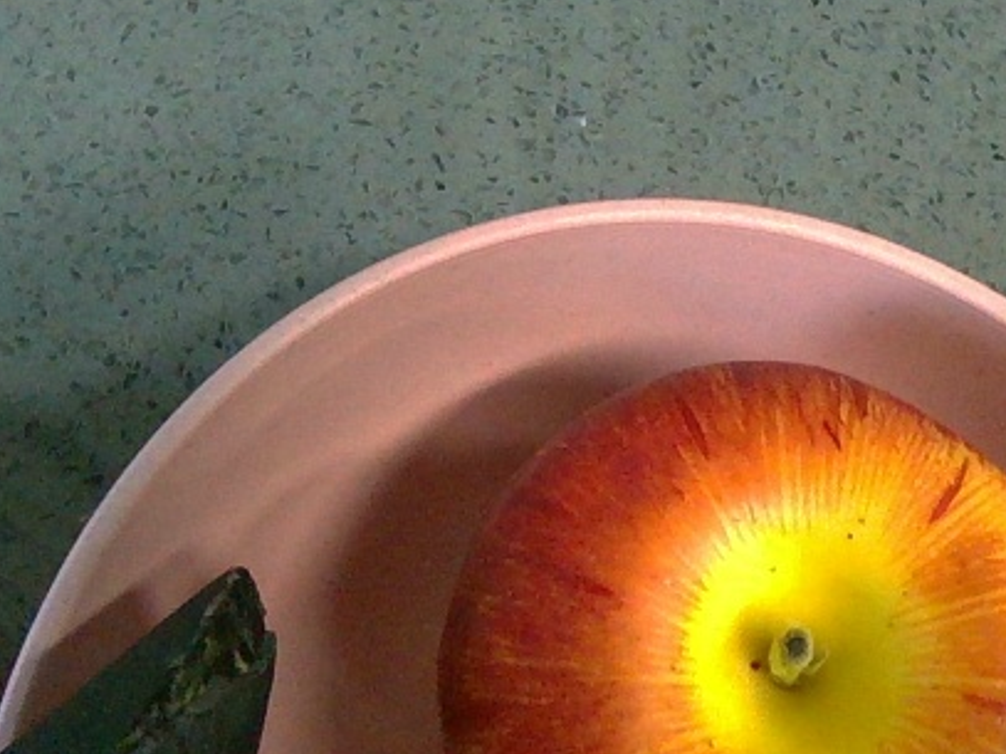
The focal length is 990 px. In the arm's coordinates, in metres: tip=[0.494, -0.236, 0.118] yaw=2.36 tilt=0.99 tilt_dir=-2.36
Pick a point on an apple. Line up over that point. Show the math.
Apple: at (774, 676)
Spot straight below the gripper: (659, 582)
Offset right in the picture ≈ 0.009 m
Offset up in the picture ≈ -0.011 m
Picture right, in the arm's axes = (cos(yaw), sin(yaw)) = (cos(2.36), sin(2.36)) = (-0.710, 0.704)
Picture up, in the arm's axes = (-sin(yaw), cos(yaw)) = (-0.704, -0.710)
Move = offset right × picture right + offset up × picture up = 0.009 × (-0.710, 0.704) + (-0.011) × (-0.704, -0.710) = (0.001, 0.014) m
New position = tip + move = (0.494, -0.236) + (0.001, 0.014) = (0.495, -0.222) m
Distance to move = √(0.001² + 0.014²) = 0.014 m
Already lined up (within 0.02 m)? 0.014 < 0.02, so yes
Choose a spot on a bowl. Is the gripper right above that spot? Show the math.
Bowl: at (339, 461)
Spot straight below the gripper: (659, 582)
Offset right in the picture ≈ -0.039 m
Offset up in the picture ≈ 0.021 m
Picture right, in the arm's axes = (cos(yaw), sin(yaw)) = (cos(2.36), sin(2.36)) = (-0.710, 0.704)
Picture up, in the arm's axes = (-sin(yaw), cos(yaw)) = (-0.704, -0.710)
Move = offset right × picture right + offset up × picture up = -0.039 × (-0.710, 0.704) + 0.021 × (-0.704, -0.710) = (0.013, -0.042) m
New position = tip + move = (0.494, -0.236) + (0.013, -0.042) = (0.507, -0.278) m
Distance to move = √(0.013² + (-0.042)²) = 0.044 m
Lined up (within 0.02 m)? 0.044 ≥ 0.02, so no
